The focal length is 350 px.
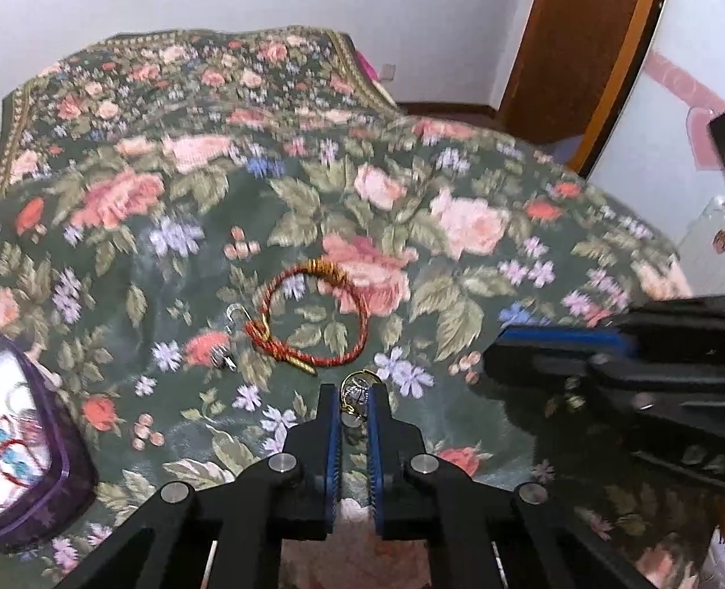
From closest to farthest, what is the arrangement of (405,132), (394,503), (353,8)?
1. (394,503)
2. (405,132)
3. (353,8)

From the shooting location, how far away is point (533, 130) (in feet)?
5.795

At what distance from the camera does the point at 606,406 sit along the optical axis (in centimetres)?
8.3

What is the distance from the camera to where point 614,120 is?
2.861 ft

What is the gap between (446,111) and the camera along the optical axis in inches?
76.44

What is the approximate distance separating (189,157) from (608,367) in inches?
10.42

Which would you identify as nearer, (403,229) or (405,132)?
(403,229)

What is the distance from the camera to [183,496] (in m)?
0.060

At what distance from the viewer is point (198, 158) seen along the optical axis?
0.215 metres

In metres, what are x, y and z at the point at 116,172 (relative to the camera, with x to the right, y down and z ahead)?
(-0.166, -0.085, 0.185)

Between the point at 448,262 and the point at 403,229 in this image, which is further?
the point at 403,229

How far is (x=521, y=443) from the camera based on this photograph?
0.427 feet

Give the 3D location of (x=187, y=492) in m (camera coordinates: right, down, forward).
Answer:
(-0.039, 0.044, 0.062)

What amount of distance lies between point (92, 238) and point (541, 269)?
245mm

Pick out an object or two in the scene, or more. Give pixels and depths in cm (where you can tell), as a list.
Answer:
- small gold-and-silver ring (356, 391)
- small silver earring (228, 359): 15.3 cm

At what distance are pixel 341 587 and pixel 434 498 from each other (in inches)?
2.77

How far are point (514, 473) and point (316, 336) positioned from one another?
4.42 inches

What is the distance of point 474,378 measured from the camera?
5.91 inches
